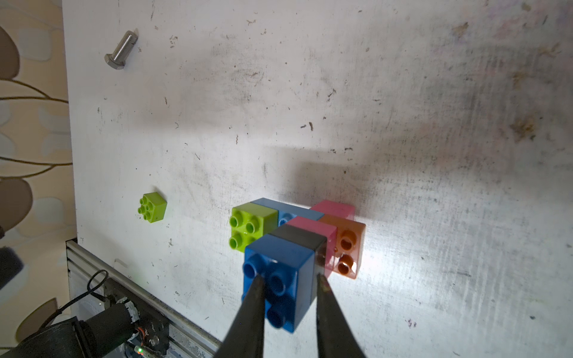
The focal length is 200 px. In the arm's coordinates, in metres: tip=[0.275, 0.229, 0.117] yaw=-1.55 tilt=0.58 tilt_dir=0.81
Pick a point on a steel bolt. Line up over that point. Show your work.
Steel bolt: at (121, 51)
Spot straight below the gripper: (293, 288)
Gap right in the picture ~ -0.352 m
Gap up in the picture ~ 0.219 m
Picture right, in the arm's axes = (cos(yaw), sin(yaw)) = (cos(-1.55), sin(-1.55)) = (0.021, -1.000)
Picture up, in the arm's axes = (-sin(yaw), cos(yaw)) = (1.000, 0.021)
Move = gap right * picture right + gap up * picture up = -0.352 * (0.021, -1.000) + 0.219 * (1.000, 0.021) = (0.212, 0.357) m
Goal = tip + move = (0.275, 0.229) + (0.212, 0.357) = (0.487, 0.586) m
Distance to move = sqrt(0.212**2 + 0.357**2) = 0.415 m
Already lined up (within 0.02 m)? 0.415 >= 0.02, so no
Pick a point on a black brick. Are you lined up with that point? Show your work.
Black brick: at (299, 238)
Spot straight below the gripper: (293, 288)
Gap right in the picture ~ -0.009 m, after correcting for the viewing angle (in raw pixels, the point is right of the landing spot)
Gap up in the picture ~ 0.011 m
Picture right, in the arm's axes = (cos(yaw), sin(yaw)) = (cos(-1.55), sin(-1.55)) = (0.021, -1.000)
Picture up, in the arm's axes = (-sin(yaw), cos(yaw)) = (1.000, 0.021)
Move = gap right * picture right + gap up * picture up = -0.009 * (0.021, -1.000) + 0.011 * (1.000, 0.021) = (0.011, 0.009) m
Goal = tip + move = (0.275, 0.229) + (0.011, 0.009) = (0.286, 0.238) m
Distance to move = sqrt(0.011**2 + 0.009**2) = 0.014 m
Lined up (within 0.02 m)? 0.014 < 0.02, so yes
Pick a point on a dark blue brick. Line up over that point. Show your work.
Dark blue brick: at (279, 270)
Spot straight below the gripper: (293, 288)
Gap right in the picture ~ -0.007 m
Gap up in the picture ~ 0.007 m
Picture right, in the arm's axes = (cos(yaw), sin(yaw)) = (cos(-1.55), sin(-1.55)) = (0.021, -1.000)
Picture up, in the arm's axes = (-sin(yaw), cos(yaw)) = (1.000, 0.021)
Move = gap right * picture right + gap up * picture up = -0.007 * (0.021, -1.000) + 0.007 * (1.000, 0.021) = (0.007, 0.007) m
Goal = tip + move = (0.275, 0.229) + (0.007, 0.007) = (0.282, 0.236) m
Distance to move = sqrt(0.007**2 + 0.007**2) = 0.010 m
Already lined up (within 0.02 m)? 0.010 < 0.02, so yes
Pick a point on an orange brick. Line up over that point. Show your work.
Orange brick: at (349, 244)
Spot straight below the gripper: (293, 288)
Gap right in the picture ~ 0.016 m
Gap up in the picture ~ -0.001 m
Picture right, in the arm's axes = (cos(yaw), sin(yaw)) = (cos(-1.55), sin(-1.55)) = (0.021, -1.000)
Picture up, in the arm's axes = (-sin(yaw), cos(yaw)) = (1.000, 0.021)
Move = gap right * picture right + gap up * picture up = 0.016 * (0.021, -1.000) + (-0.001) * (1.000, 0.021) = (-0.001, -0.016) m
Goal = tip + move = (0.275, 0.229) + (-0.001, -0.016) = (0.274, 0.213) m
Distance to move = sqrt((-0.001)**2 + (-0.016)**2) = 0.016 m
Already lined up (within 0.02 m)? 0.016 < 0.02, so yes
